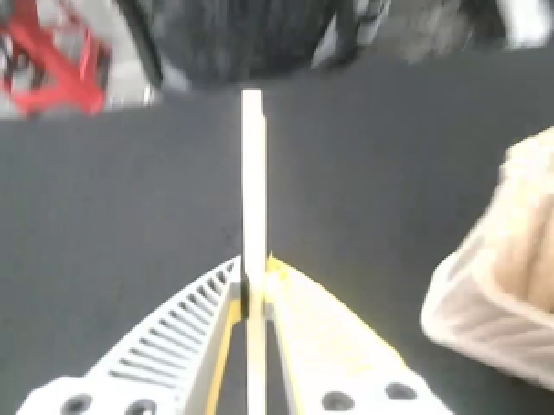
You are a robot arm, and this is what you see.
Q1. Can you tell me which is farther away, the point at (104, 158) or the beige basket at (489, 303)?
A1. The point at (104, 158)

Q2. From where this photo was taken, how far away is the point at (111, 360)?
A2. 0.083 metres

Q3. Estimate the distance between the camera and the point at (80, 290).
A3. 0.405 metres

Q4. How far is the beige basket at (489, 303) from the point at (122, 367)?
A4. 0.211 metres

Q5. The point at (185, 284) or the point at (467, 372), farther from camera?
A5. The point at (185, 284)

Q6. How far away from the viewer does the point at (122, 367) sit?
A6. 0.082 metres

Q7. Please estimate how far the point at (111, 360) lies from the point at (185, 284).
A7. 0.314 metres

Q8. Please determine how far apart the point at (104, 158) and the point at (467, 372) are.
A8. 0.429 metres

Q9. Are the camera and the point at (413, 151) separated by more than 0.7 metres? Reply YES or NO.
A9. NO

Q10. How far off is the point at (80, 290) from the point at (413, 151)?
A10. 0.370 metres

